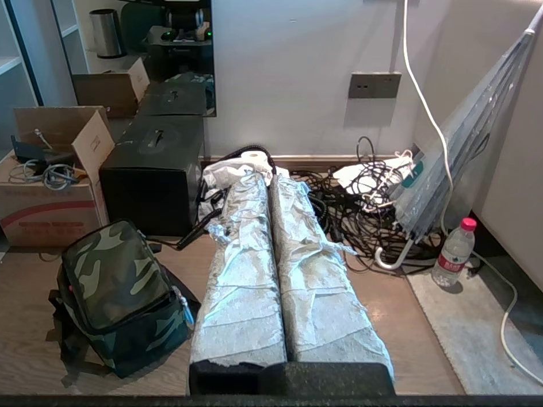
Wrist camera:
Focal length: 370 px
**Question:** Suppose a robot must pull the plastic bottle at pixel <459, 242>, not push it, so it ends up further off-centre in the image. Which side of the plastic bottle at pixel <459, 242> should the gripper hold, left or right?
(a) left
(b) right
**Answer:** (b) right

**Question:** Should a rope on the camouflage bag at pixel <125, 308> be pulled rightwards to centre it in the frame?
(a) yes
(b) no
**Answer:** (a) yes

